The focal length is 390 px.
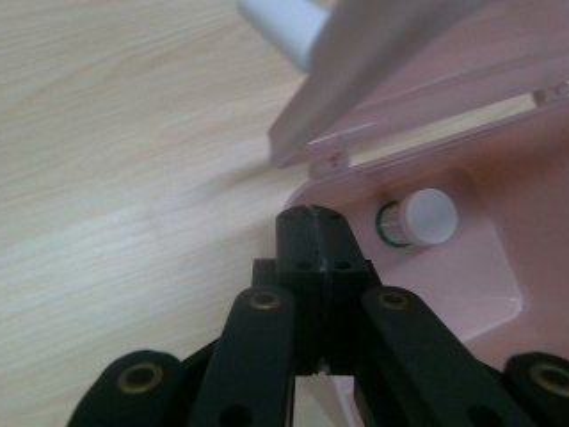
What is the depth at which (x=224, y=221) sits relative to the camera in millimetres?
310

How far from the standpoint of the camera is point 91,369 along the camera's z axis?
27.5 centimetres

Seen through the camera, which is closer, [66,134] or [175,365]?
[175,365]

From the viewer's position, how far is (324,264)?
8.3cm

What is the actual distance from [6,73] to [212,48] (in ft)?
0.541

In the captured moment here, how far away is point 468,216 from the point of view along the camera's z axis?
0.346 meters

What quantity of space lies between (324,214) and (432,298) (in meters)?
0.248

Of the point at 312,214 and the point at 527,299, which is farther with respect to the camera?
the point at 527,299

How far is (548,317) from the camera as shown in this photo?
1.053 ft

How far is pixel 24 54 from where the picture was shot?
0.300 metres

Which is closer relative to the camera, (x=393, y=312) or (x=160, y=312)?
(x=393, y=312)

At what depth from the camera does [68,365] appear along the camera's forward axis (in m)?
0.272

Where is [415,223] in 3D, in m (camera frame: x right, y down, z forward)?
(0.092, 0.007, 0.276)

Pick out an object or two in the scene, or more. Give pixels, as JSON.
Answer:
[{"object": "back wall", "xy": [564, 145]}]

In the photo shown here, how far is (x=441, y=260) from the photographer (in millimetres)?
335

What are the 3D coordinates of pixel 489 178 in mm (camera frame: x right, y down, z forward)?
(176, -30, 336)

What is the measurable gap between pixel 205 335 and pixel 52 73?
0.793 feet

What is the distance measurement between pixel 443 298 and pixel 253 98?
23.5 centimetres
